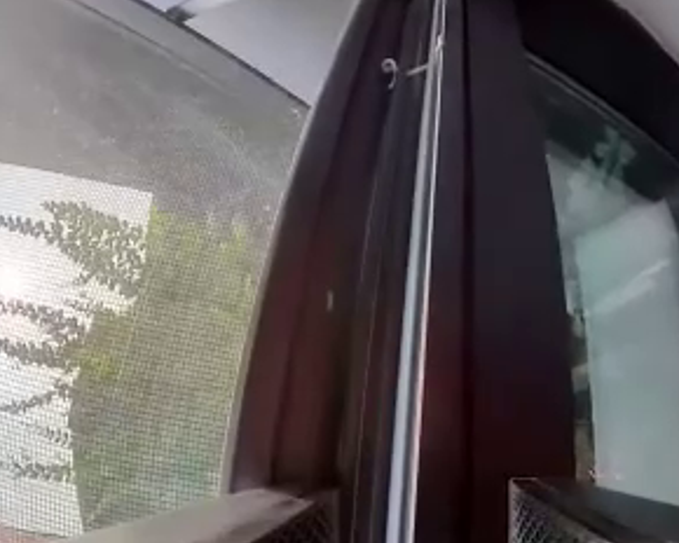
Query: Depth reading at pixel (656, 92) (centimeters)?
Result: 41.8
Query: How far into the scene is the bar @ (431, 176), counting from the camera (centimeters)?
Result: 13.5
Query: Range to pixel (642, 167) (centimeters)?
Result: 53.9
